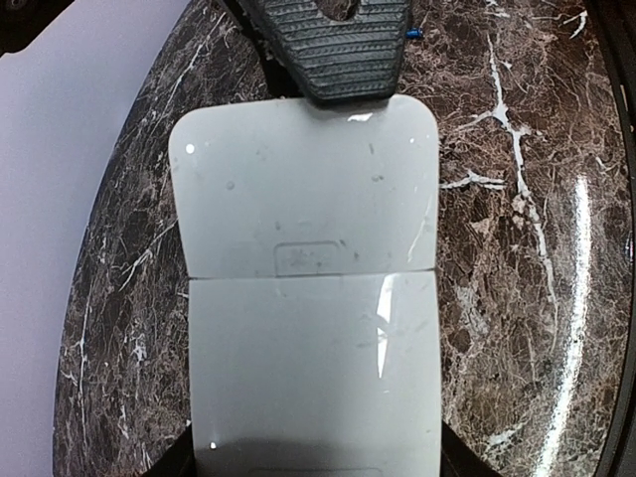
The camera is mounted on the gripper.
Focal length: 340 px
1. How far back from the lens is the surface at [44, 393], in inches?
17.9 inches
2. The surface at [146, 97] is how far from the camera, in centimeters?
52.8 centimeters
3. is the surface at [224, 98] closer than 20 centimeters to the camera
No
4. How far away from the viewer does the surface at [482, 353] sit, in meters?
0.207 meters
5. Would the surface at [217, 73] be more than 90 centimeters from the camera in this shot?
No
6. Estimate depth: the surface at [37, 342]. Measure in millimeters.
450 millimeters
